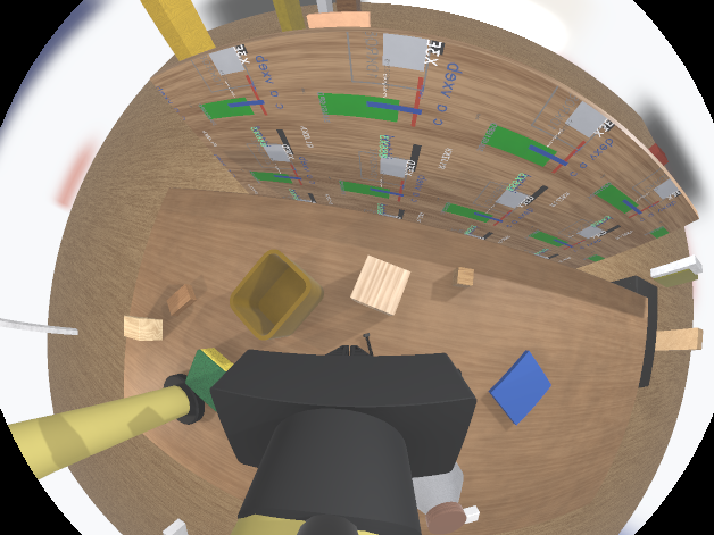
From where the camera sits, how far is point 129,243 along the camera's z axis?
1299mm

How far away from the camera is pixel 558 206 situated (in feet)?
1.218

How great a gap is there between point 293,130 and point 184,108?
260mm

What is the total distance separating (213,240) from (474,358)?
0.446m

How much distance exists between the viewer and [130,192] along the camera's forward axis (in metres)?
1.426

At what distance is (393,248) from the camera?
32.9cm

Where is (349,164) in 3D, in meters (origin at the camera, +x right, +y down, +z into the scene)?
(-0.016, -0.220, 0.476)

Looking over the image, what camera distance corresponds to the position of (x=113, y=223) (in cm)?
137.7

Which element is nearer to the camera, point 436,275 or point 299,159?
point 436,275

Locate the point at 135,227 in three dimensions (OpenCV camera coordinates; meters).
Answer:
(-1.779, -0.321, 1.323)

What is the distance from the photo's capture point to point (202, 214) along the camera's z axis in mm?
366

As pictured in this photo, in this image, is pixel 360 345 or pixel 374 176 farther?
pixel 374 176

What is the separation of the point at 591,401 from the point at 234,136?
0.921 m

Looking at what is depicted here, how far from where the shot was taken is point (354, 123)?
0.352 m

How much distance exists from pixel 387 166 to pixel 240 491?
0.688 metres

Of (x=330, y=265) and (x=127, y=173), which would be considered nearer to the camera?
(x=330, y=265)

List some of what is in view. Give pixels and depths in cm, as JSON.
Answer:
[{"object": "bolt", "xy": [368, 343], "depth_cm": 29.7}, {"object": "cube", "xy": [380, 285], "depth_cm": 26.6}, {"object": "bin", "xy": [275, 297], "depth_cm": 32.1}, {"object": "block", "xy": [181, 300], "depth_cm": 31.7}, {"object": "tile", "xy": [521, 387], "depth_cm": 26.1}]

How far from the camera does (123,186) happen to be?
1464mm
